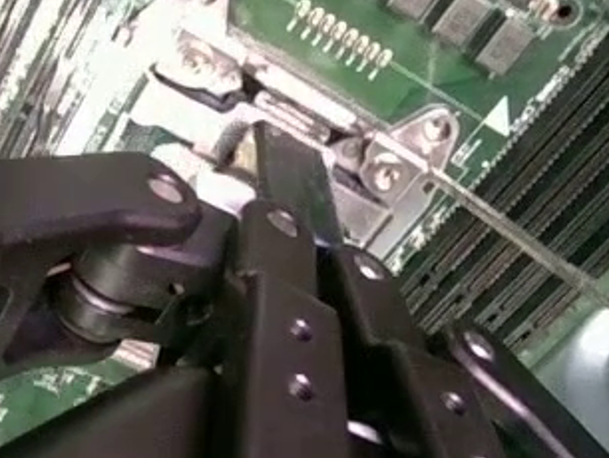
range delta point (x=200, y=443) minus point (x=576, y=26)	-3.1 inches
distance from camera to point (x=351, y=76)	6.4 inches
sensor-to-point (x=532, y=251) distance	7.3 inches
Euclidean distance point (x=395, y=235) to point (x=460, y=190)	0.7 inches
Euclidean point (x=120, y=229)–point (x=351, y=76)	2.9 inches
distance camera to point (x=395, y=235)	7.1 inches
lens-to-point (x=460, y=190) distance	6.9 inches
